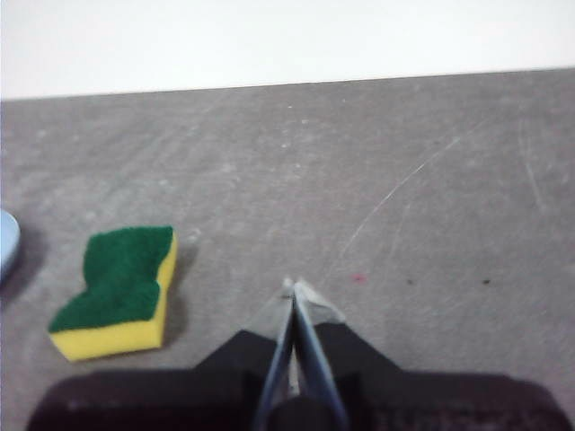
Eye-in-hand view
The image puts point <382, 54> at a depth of 28.7 inches.
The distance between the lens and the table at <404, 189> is 16.3 inches.
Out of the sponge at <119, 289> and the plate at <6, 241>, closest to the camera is the sponge.
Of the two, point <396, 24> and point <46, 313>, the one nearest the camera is point <46, 313>.
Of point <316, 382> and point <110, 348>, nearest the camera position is point <316, 382>.
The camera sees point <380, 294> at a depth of 11.6 inches.
